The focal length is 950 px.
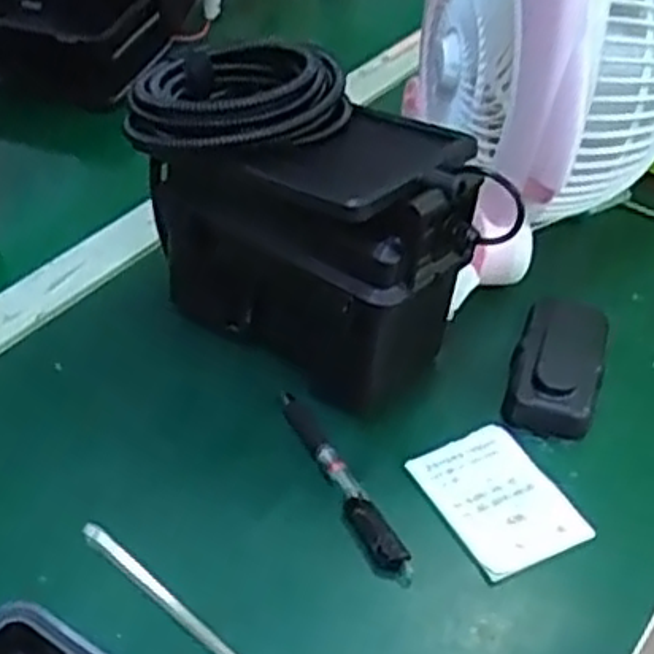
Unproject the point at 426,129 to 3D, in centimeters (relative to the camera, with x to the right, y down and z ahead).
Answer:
(5.6, -11.2, 54.9)

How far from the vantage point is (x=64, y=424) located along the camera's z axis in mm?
554

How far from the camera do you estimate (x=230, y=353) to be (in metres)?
0.60

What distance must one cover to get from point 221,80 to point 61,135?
0.33 metres

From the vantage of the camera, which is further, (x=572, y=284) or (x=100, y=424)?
(x=572, y=284)

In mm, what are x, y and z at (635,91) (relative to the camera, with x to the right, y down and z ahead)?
(180, -137, 571)

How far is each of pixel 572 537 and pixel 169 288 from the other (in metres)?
0.29

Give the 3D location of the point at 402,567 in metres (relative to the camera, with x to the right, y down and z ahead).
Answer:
(0.038, 0.123, 0.483)

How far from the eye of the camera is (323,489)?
1.694ft

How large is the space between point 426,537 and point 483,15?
0.32 m

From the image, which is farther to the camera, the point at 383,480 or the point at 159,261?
the point at 159,261

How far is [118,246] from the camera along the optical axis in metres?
0.64

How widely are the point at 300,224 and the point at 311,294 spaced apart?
0.159 ft

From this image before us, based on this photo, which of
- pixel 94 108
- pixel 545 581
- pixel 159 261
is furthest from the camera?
pixel 94 108

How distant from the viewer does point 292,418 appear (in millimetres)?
552

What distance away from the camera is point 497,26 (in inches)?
23.04

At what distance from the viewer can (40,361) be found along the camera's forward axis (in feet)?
1.91

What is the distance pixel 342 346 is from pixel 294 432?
0.06m

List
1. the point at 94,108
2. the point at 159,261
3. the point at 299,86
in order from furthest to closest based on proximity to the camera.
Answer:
1. the point at 94,108
2. the point at 159,261
3. the point at 299,86

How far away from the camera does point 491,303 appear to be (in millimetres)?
635

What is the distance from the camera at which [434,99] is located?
0.69 metres

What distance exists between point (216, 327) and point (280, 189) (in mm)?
147

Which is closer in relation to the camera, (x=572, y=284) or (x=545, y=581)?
(x=545, y=581)
